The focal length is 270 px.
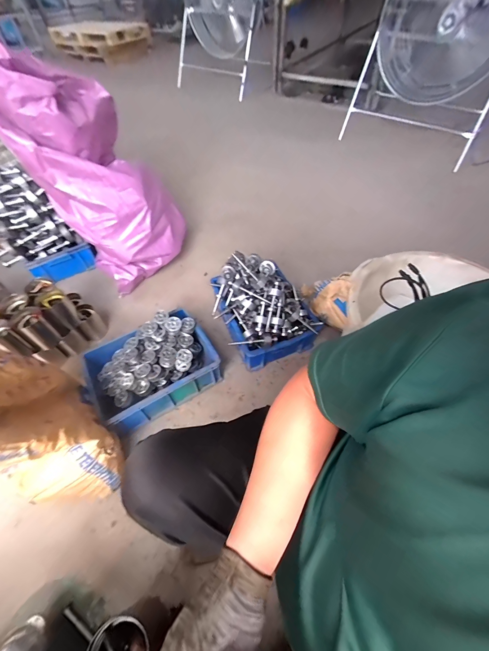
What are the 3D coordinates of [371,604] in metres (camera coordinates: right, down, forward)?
(0.110, 0.242, 0.235)

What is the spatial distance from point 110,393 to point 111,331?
37.3 cm

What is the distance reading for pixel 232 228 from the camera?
6.632 ft

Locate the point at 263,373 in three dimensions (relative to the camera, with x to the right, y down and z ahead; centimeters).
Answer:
(7.0, 17.9, 101.6)

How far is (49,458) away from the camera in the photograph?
69.2 centimetres

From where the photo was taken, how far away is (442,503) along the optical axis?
169 mm

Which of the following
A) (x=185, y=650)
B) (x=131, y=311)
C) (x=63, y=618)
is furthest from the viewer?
(x=131, y=311)

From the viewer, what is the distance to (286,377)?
3.275ft

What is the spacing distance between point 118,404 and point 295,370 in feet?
2.014

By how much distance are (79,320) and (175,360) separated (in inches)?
16.36

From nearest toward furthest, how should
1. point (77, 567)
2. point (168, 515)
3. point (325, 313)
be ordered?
point (168, 515), point (77, 567), point (325, 313)

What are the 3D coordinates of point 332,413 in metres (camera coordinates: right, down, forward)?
(0.103, 0.103, 0.317)

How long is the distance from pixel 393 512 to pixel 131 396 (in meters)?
0.793

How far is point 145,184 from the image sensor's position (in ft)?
3.608

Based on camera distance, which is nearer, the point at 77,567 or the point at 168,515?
the point at 168,515

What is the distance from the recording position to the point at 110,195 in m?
0.993

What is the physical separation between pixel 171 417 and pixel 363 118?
101.79 inches

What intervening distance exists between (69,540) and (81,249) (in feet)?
3.686

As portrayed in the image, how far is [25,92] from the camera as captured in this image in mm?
800

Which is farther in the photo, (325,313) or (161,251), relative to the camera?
(161,251)

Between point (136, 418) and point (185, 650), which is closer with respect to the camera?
point (185, 650)

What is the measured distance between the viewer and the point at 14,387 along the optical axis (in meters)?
0.651

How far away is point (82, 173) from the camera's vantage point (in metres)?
0.933
